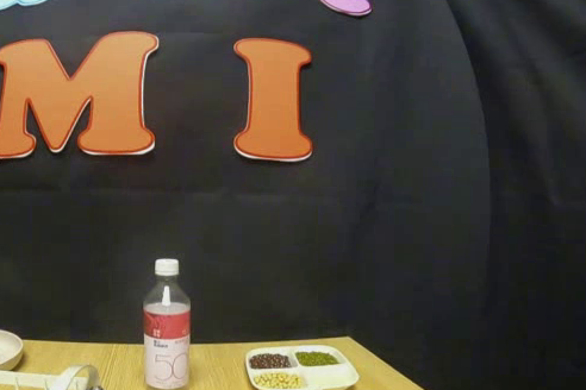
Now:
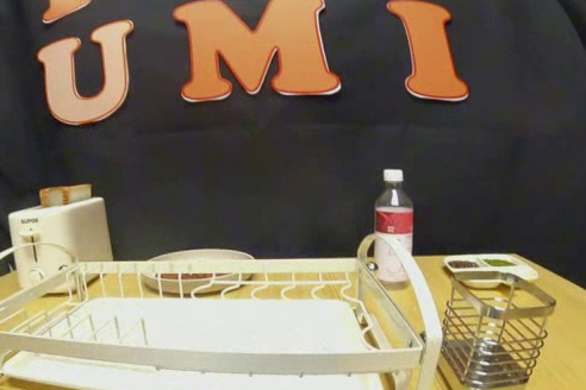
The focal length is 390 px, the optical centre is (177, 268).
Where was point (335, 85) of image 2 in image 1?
[148, 143]
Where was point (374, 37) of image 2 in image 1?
[209, 85]
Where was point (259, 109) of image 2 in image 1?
[62, 170]
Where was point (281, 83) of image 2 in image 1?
[88, 141]
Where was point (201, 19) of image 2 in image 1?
[21, 62]
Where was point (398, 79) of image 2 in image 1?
[227, 135]
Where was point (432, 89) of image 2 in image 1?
[267, 148]
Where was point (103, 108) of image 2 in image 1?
out of view
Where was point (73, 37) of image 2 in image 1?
out of view
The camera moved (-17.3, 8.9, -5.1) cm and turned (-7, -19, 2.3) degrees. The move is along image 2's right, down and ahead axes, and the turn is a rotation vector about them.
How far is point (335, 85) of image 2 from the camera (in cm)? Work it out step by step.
In image 1: (148, 143)
Lens distortion: too large to triangulate
Estimated depth ~ 67.5 cm
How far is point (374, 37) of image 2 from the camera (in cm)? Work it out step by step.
In image 1: (209, 85)
Lens distortion: too large to triangulate
Estimated depth ~ 60.6 cm
